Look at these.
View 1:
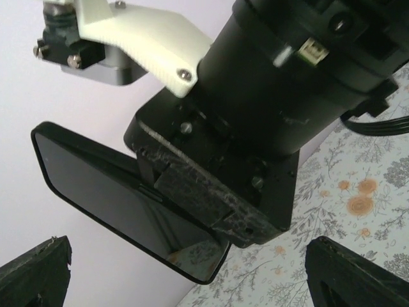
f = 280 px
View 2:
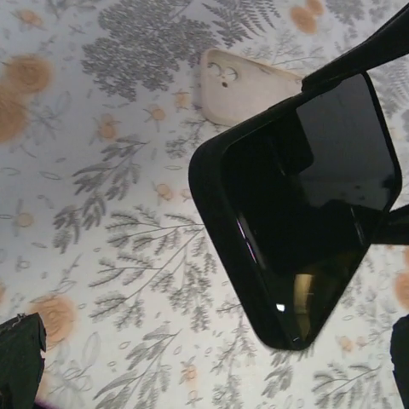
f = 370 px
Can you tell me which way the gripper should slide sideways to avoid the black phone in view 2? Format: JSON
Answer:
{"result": "left"}
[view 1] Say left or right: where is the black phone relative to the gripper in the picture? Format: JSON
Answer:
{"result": "left"}
